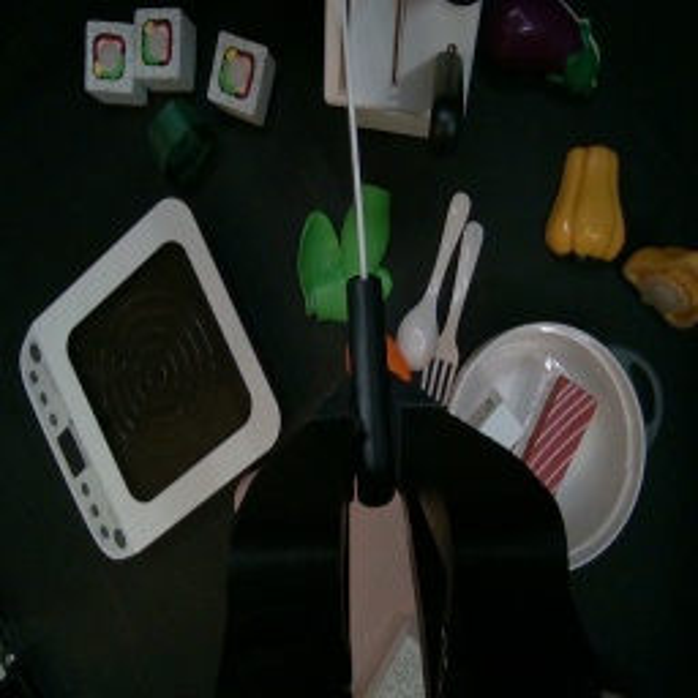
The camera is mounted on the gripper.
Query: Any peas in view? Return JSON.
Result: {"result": false}
